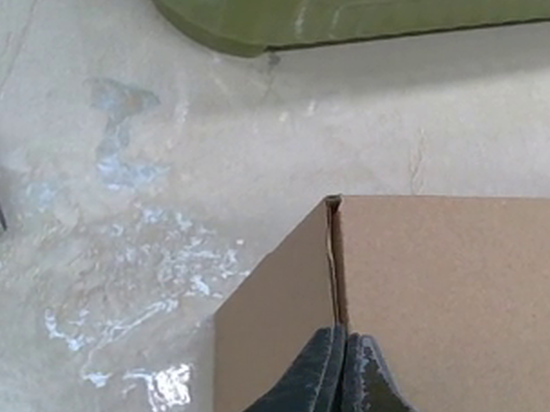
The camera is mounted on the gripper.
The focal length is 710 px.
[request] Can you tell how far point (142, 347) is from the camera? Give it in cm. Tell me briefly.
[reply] 31.7 cm.
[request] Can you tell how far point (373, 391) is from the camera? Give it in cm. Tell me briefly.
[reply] 10.5 cm.
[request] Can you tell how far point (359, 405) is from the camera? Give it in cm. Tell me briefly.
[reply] 9.8 cm.
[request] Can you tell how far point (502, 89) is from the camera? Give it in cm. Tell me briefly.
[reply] 40.3 cm.
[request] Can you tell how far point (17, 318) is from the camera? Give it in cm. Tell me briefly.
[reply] 31.2 cm.
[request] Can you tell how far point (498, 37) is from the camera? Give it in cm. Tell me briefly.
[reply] 41.6 cm.
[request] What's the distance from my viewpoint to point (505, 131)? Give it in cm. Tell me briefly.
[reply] Roughly 39.4 cm from the viewpoint.
